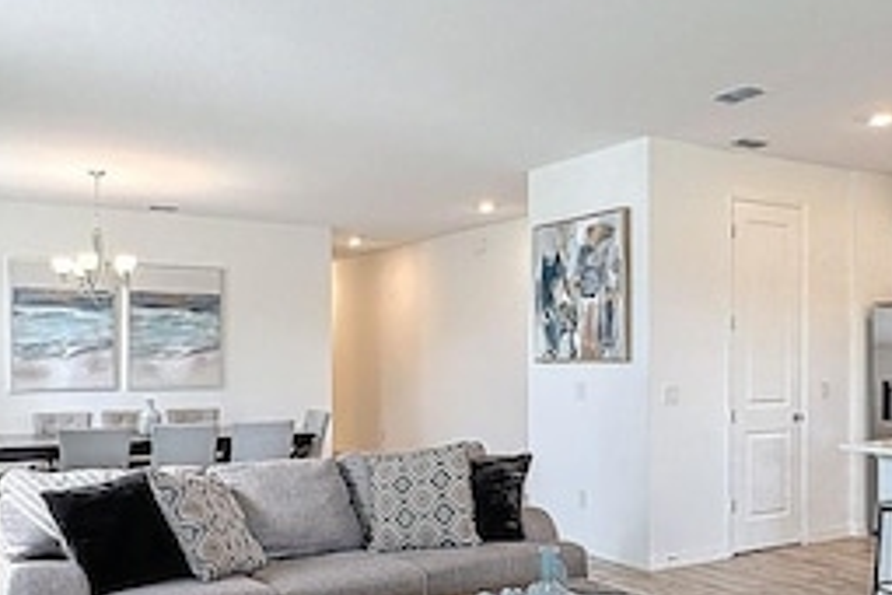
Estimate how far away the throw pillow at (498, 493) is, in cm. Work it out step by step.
Endpoints: (501, 456), (501, 542)
Actual size ≈ 38.4 cm
Size in pixels = 542 − 456 = 86 px
Focal length ≈ 940 px
Distance = focal length × actual size ÷ size in pixels = 940 × 38.4 ÷ 86 = 419.7 cm
